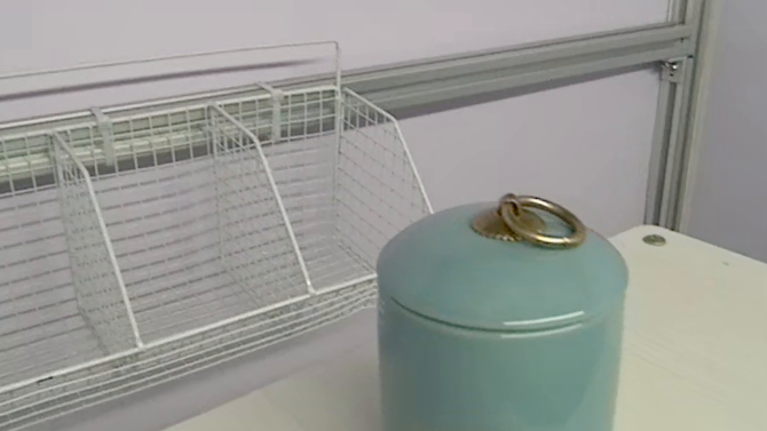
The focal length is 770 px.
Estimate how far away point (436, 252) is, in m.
0.222
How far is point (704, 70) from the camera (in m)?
0.860
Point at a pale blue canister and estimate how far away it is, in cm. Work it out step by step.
Location: (501, 285)
Edges: (377, 309), (621, 335)
Span in the image = √((621 − 377)² + (335 − 309)²) = 245 px
True span ≈ 6.8 cm
Distance = focal length × true span / span in the image = 770 × 6.8 / 245 = 21.4 cm
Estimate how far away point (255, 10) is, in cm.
56.8
